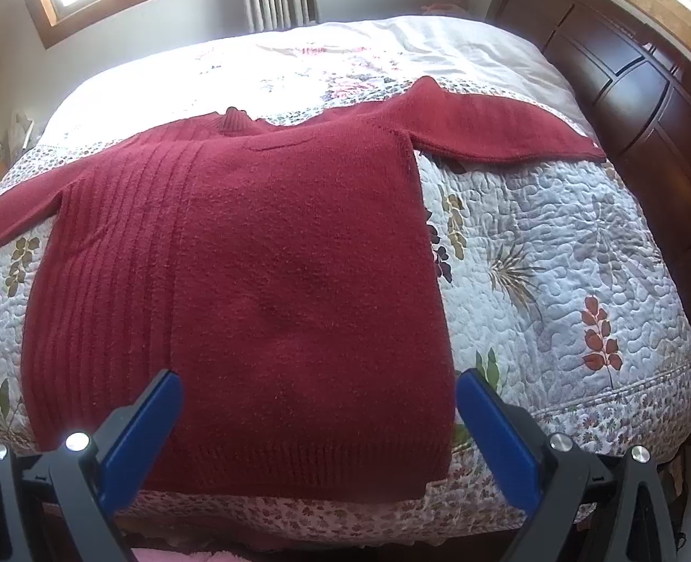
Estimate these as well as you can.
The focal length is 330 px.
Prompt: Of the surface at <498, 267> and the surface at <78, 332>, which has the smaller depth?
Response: The surface at <78, 332>

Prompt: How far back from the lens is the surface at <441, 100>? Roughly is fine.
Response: 17 in

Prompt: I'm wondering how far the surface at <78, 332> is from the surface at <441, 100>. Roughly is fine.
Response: 22 in

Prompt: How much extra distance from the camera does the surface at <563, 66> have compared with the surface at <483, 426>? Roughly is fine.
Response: 26 in

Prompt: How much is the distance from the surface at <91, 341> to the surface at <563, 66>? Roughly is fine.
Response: 54 in

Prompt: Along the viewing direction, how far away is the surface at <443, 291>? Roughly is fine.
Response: 12 in

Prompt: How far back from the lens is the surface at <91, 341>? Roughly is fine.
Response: 10 in

